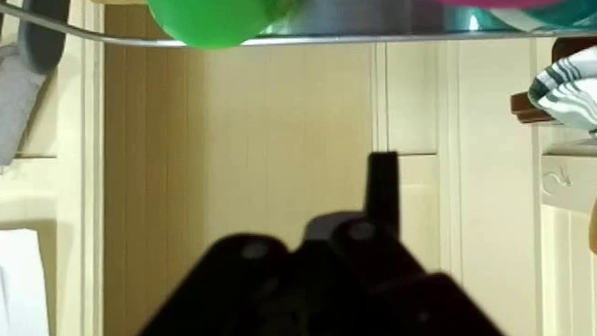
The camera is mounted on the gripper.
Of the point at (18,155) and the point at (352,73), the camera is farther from the point at (352,73).
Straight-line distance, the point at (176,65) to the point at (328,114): 2.2 ft.
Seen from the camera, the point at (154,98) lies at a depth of 9.6 ft.
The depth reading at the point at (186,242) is 9.6 ft.
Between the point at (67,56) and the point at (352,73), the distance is 4.1 ft.
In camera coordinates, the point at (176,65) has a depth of 9.6 ft.
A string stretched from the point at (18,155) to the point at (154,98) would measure 2.9 ft.
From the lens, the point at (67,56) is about 6.9 ft away.
